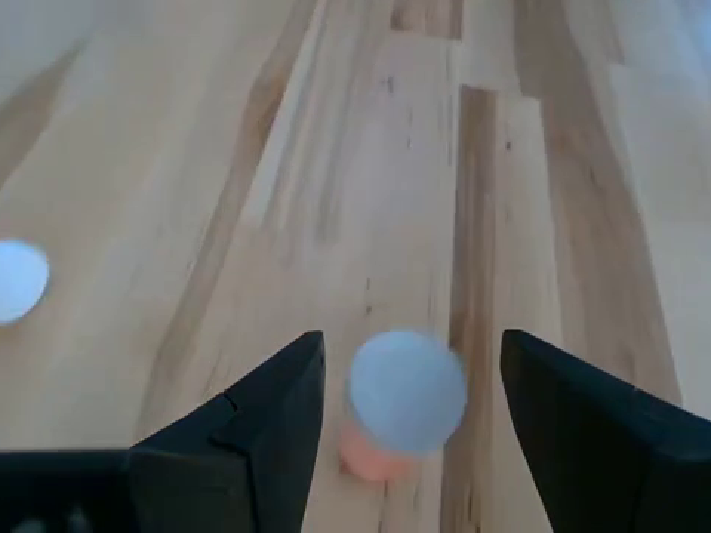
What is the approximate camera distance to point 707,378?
174mm

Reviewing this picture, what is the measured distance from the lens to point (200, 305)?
17.4cm

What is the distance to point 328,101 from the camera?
23.8cm

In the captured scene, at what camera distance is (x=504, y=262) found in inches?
7.66

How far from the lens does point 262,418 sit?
67mm

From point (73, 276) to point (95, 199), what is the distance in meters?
0.04

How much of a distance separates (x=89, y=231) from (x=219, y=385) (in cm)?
8.2

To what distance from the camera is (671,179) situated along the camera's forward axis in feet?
0.75

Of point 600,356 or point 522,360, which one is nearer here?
point 522,360

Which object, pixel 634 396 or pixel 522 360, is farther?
pixel 522 360

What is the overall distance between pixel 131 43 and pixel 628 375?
27.5cm

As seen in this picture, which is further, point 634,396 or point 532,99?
point 532,99

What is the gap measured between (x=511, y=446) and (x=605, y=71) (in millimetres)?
230

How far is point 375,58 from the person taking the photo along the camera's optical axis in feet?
0.85

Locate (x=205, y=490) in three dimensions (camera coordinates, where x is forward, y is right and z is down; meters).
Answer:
(0.048, -0.015, 0.022)

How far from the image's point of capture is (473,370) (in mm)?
169

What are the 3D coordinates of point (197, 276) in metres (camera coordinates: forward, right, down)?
(0.180, -0.058, 0.004)
